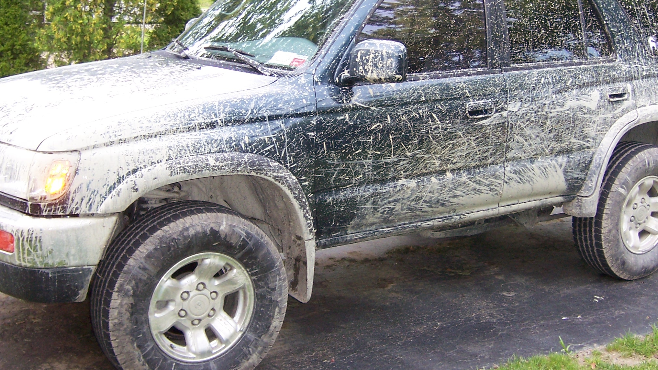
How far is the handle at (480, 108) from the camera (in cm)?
405.9
